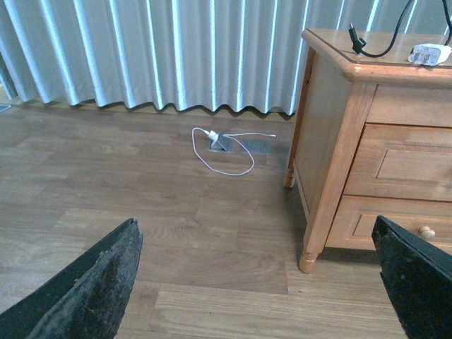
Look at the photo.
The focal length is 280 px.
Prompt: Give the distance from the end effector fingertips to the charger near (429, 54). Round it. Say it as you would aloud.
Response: Forty-three centimetres

